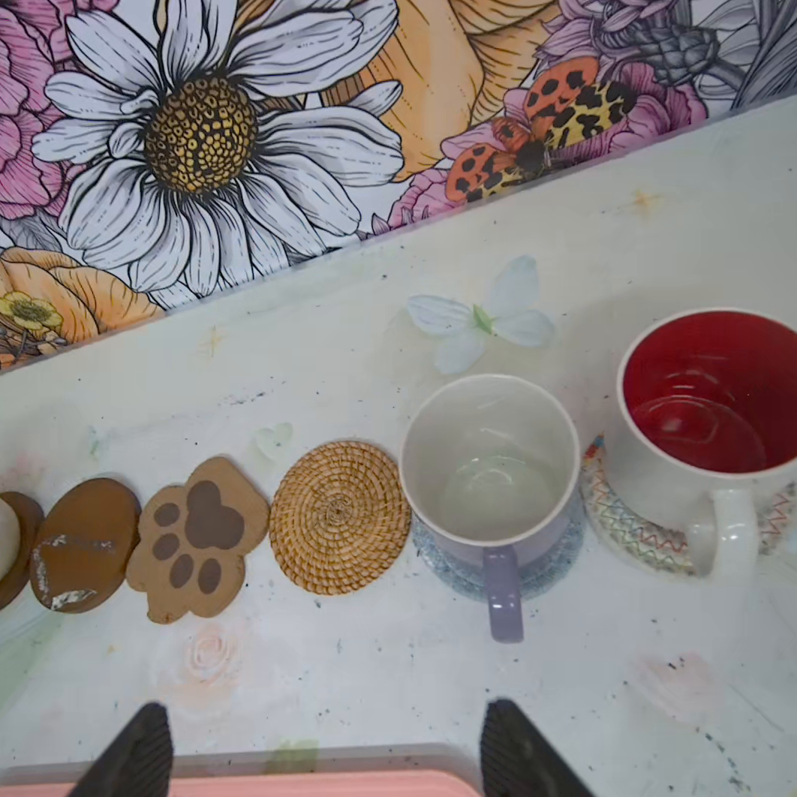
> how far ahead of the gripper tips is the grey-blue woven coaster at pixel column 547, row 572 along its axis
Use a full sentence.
Moving straight along its axis, the tool tip reaches the level of the grey-blue woven coaster at pixel column 547, row 572 after 17.0 cm.
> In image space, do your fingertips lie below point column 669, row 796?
No.
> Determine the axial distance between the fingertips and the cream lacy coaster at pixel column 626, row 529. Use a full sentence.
Moving straight along its axis, the tool tip reaches the level of the cream lacy coaster at pixel column 626, row 529 after 17.6 cm.
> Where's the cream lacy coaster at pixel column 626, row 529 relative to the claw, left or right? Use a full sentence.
Relative to the end effector, the cream lacy coaster at pixel column 626, row 529 falls on the right.
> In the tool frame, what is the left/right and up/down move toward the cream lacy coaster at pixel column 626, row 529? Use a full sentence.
In the gripper's frame, pointing the fingers straight at the cream lacy coaster at pixel column 626, row 529 calls for a shift of 17.7 cm right and 8.7 cm down.
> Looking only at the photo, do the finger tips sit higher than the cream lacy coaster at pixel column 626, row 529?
No.
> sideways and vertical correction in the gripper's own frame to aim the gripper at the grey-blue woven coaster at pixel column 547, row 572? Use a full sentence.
Aligning the claw with the grey-blue woven coaster at pixel column 547, row 572 in the gripper's own frame takes 13.4 cm right and 11.2 cm down.
